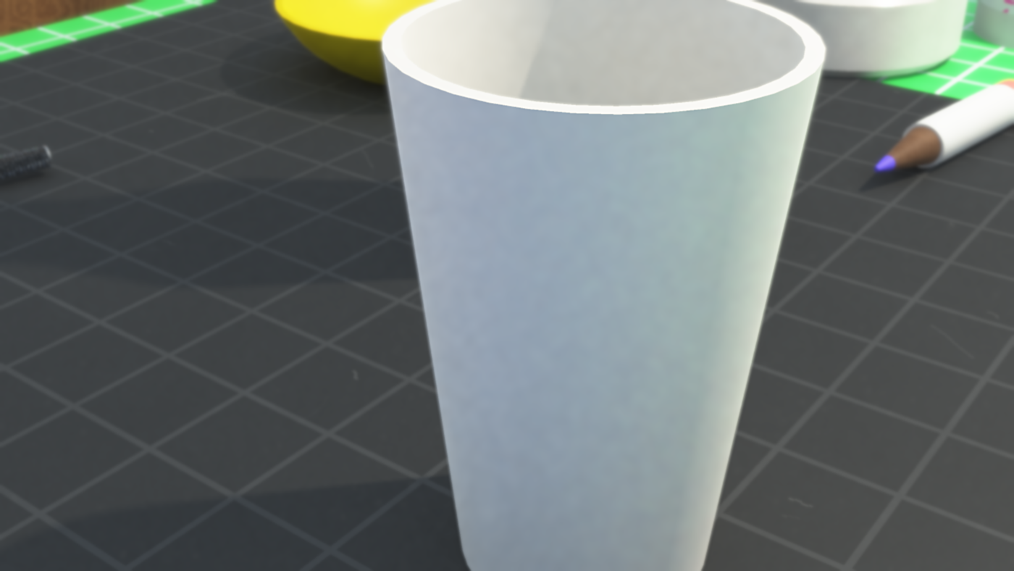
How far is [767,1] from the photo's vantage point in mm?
490

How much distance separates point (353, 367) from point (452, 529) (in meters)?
0.068

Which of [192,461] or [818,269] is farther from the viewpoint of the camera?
[818,269]

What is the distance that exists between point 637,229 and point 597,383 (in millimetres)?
29

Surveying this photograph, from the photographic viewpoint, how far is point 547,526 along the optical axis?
20.8 cm

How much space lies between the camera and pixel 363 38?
0.442m

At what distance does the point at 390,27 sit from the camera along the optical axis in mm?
198

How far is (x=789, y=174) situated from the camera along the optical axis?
0.185m

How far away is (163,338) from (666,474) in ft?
0.528

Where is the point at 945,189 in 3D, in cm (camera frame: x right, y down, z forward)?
(14.5, -3.2, 39.4)

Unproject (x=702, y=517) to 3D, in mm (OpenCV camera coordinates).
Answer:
(36, 42, 218)

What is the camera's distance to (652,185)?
0.553 feet

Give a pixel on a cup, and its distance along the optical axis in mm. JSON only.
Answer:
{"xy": [595, 257], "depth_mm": 175}

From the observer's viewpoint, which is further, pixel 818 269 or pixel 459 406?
pixel 818 269

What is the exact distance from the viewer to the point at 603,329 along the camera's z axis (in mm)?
182

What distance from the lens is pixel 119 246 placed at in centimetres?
35.9

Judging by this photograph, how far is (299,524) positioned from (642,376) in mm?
93

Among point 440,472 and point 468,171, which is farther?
point 440,472
